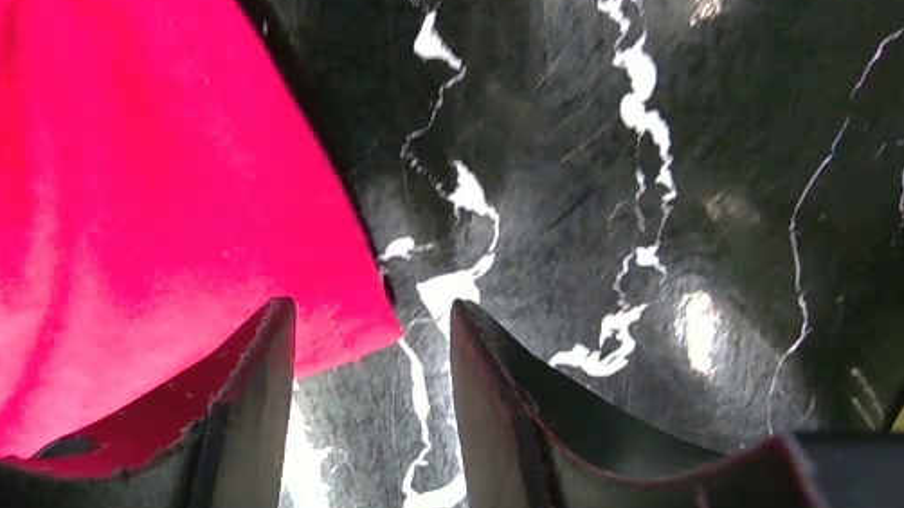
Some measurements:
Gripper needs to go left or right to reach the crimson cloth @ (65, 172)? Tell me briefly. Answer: For alignment with the crimson cloth @ (65, 172), the direction of travel is left.
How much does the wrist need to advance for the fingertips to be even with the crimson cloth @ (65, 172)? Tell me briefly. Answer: Looking down the gripper's axis, the fingertips are behind the crimson cloth @ (65, 172) by 17 millimeters.
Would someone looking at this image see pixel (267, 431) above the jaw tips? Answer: No.
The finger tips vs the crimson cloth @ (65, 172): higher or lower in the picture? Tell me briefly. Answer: In the picture, the finger tips appear lower than the crimson cloth @ (65, 172).
